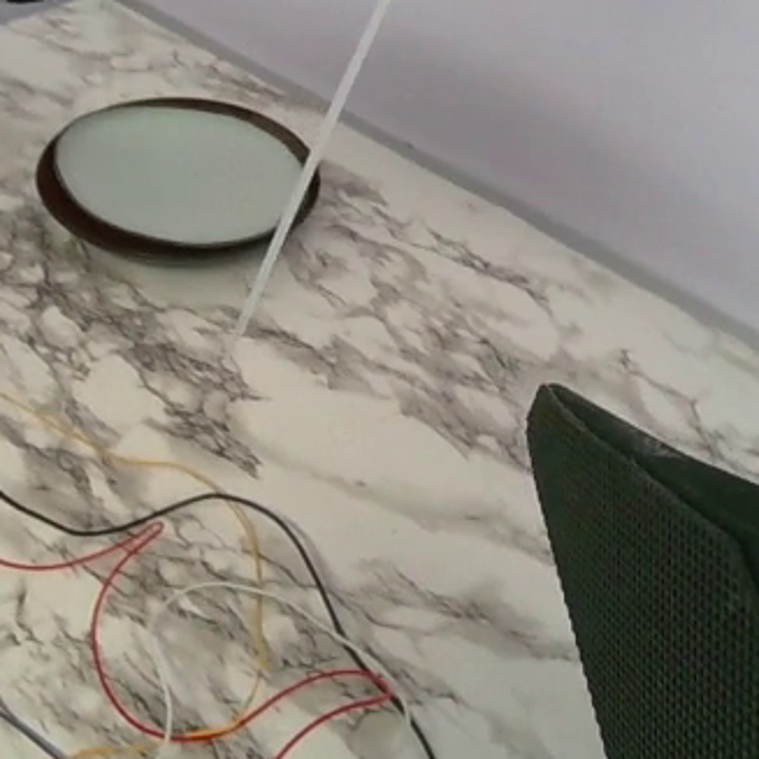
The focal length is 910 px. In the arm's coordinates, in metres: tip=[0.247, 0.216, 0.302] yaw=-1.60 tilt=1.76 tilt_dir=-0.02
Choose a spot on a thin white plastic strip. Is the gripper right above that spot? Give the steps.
Thin white plastic strip: at (258, 286)
Spot straight below the gripper: below the image
Gap right in the image ≈ 0.015 m
Gap up in the image ≈ 0.356 m
Image right, in the arm's axes = (cos(yaw), sin(yaw)) = (cos(-1.60), sin(-1.60)) = (-0.029, -1.000)
Image up, in the arm's axes = (-sin(yaw), cos(yaw)) = (1.000, -0.029)
Move = gap right * image right + gap up * image up = 0.015 * (-0.029, -1.000) + 0.356 * (1.000, -0.029) = (0.356, -0.025) m
Goal = tip + move = (0.247, 0.216) + (0.356, -0.025) = (0.603, 0.191) m
Length of the move = sqrt(0.356^2 + (-0.025)^2) = 0.357 m
Lined up (within 0.02 m)? 0.357 >= 0.02, so no
